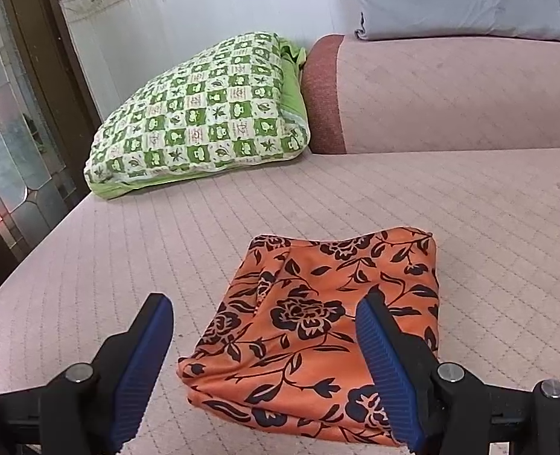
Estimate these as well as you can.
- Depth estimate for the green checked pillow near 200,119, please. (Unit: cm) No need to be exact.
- 73 centimeters
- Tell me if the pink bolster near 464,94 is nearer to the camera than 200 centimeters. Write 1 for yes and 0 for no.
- 1
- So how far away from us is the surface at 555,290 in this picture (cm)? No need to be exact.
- 38 centimeters
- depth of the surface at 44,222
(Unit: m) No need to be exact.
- 1.08 meters
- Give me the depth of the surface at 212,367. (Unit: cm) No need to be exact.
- 34 centimeters
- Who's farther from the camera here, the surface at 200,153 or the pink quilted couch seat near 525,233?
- the surface at 200,153
